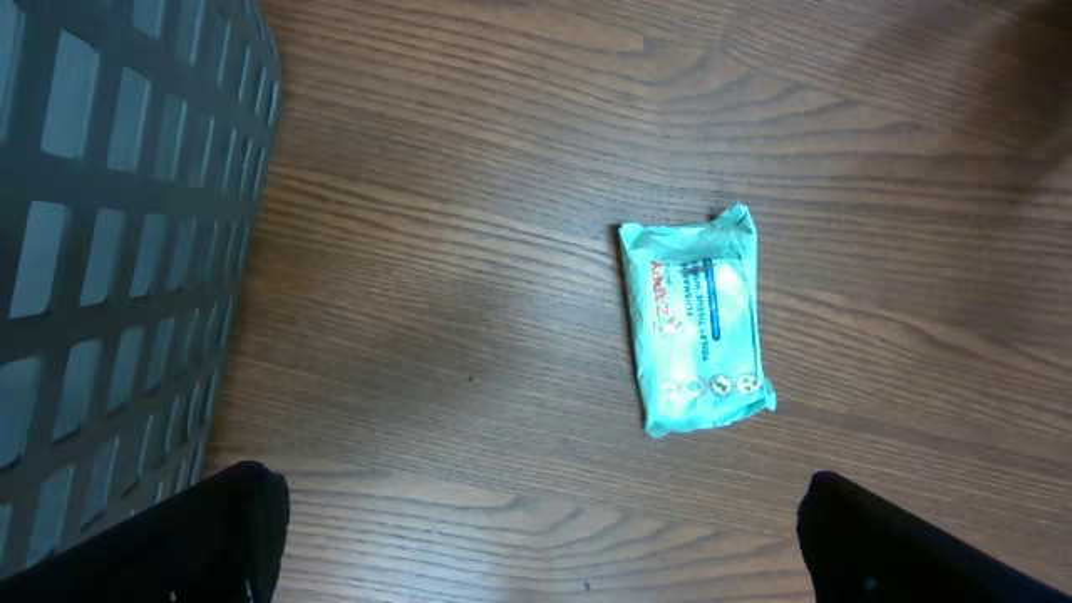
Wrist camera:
From the image, the width of the teal packet is estimated at 7.1cm.
At its longest, the teal packet measures roughly 12.1cm.
